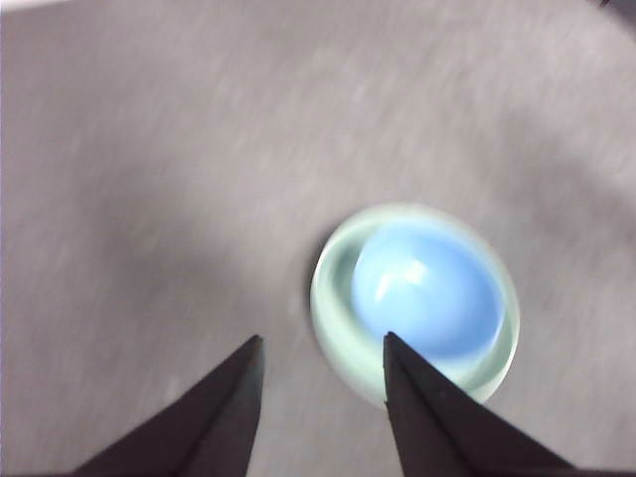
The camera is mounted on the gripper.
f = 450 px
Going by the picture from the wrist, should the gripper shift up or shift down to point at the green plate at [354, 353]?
down

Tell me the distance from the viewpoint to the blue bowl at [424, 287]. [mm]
448

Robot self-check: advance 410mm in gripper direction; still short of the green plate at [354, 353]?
No.

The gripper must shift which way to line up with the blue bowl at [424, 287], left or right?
right

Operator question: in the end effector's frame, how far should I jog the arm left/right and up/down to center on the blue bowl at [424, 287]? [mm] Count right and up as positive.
98, -131

